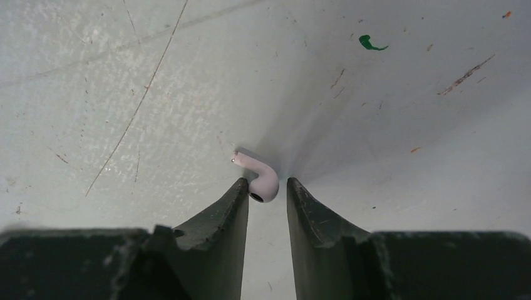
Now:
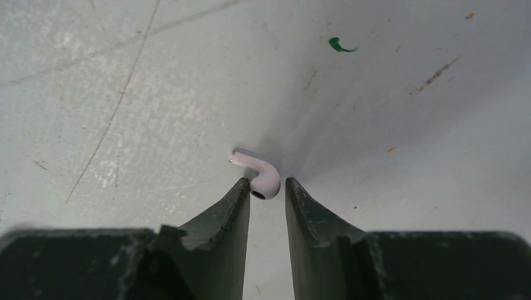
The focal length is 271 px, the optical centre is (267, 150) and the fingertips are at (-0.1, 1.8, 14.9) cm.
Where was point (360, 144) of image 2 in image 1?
[383, 144]
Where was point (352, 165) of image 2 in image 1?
[374, 164]
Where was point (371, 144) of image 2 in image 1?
[395, 144]
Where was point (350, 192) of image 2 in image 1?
[369, 192]
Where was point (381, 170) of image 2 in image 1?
[402, 171]
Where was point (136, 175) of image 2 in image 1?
[156, 170]
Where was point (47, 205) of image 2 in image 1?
[67, 198]
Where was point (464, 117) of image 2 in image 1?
[492, 118]
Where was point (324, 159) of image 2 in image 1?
[346, 158]
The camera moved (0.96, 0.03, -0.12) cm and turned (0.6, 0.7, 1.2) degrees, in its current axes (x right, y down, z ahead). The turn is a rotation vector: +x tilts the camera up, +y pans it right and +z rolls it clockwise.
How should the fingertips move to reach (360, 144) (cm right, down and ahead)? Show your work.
Match in image 1: (383, 144)
Lens distortion: small
Without the rotation = (383, 144) rotated by (-0.6, -0.7, -1.2) degrees = (379, 144)
Parallax in x = 379 − 360 = 19 px
Pixels from centre = 379 − 267 = 112 px
Depth = (focal length × move right − pixels from centre × move ahead) ÷ parallax = (271 × 0.96 − 112 × (-0.12)) ÷ 19 = (260.16 − (-13.44)) ÷ 19 = 273.6 ÷ 19 = 14.4 cm
Right of the camera = (x − centre x) × depth ÷ focal length = (360 − 267) × 14.4 ÷ 271 = 4.9 cm
Down from the camera = (y − centre y) × depth ÷ focal length = (144 − 150) × 14.4 ÷ 271 = -0.3 cm
From the fingertips = (right, down, depth) − fingertips = (4.9, -0.3, 14.4) − (-0.1, 1.8, 14.9) = (5.0, -2.1, -0.5) cm
Would closing now pinch that exact spot? no
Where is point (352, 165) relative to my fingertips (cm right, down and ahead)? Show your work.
Match in image 1: (374, 164)
Lens distortion: small
Without the rotation = (374, 164) rotated by (-0.6, -0.7, -1.2) degrees = (371, 165)
Parallax in x = 371 − 352 = 19 px
Pixels from centre = 371 − 267 = 104 px
Depth = (focal length × move right − pixels from centre × move ahead) ÷ parallax = (271 × 0.96 − 104 × (-0.12)) ÷ 19 = (260.16 − (-12.48)) ÷ 19 = 272.64 ÷ 19 = 14.3 cm
Right of the camera = (x − centre x) × depth ÷ focal length = (352 − 267) × 14.3 ÷ 271 = 4.5 cm
Down from the camera = (y − centre y) × depth ÷ focal length = (165 − 150) × 14.3 ÷ 271 = 0.8 cm
From the fingertips = (right, down, depth) − fingertips = (4.5, 0.8, 14.3) − (-0.1, 1.8, 14.9) = (4.6, -1.0, -0.6) cm
Would closing now pinch that exact spot? maybe
